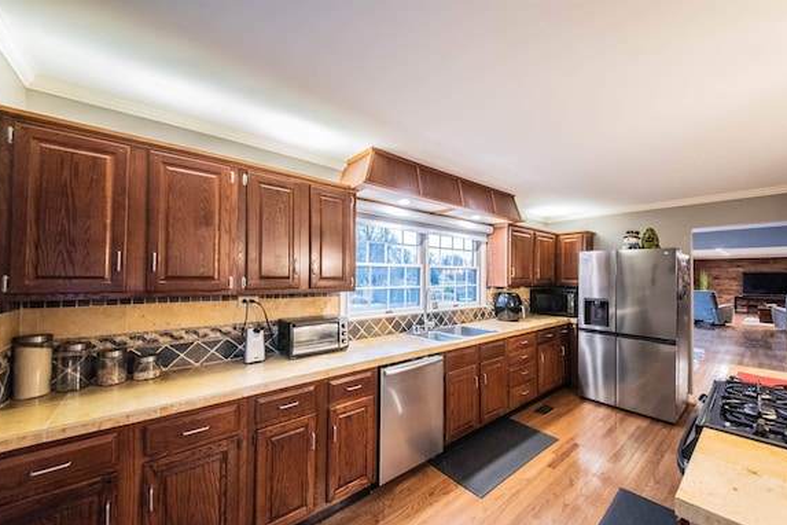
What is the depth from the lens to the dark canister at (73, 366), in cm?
149.7
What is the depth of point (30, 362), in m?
1.395
